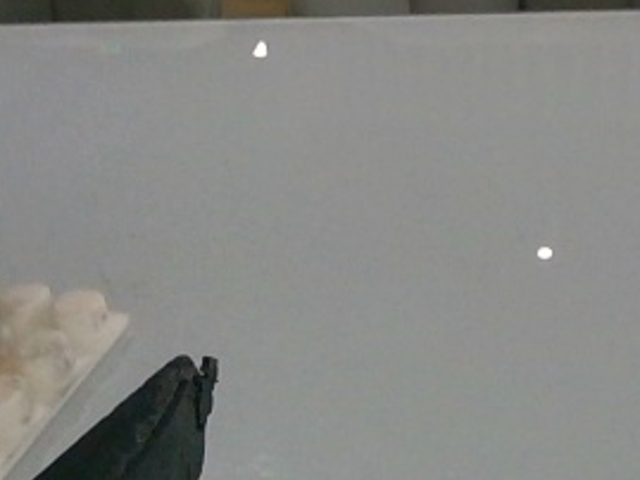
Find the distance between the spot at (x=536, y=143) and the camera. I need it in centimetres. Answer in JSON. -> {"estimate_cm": 66.1}
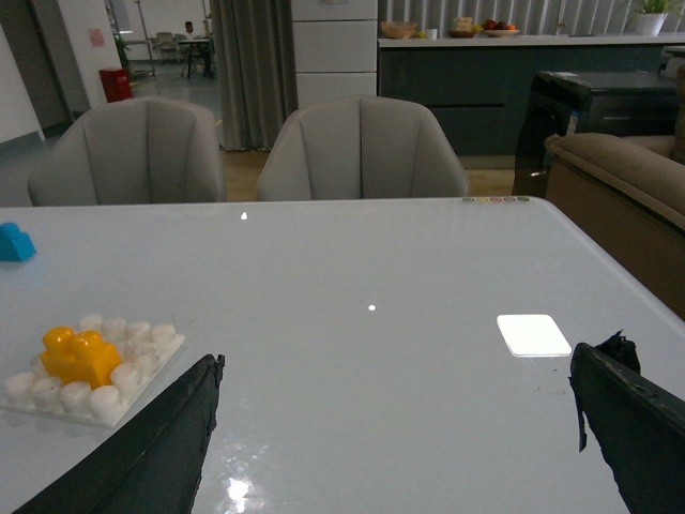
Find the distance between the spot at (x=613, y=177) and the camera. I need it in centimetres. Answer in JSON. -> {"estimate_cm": 128.9}
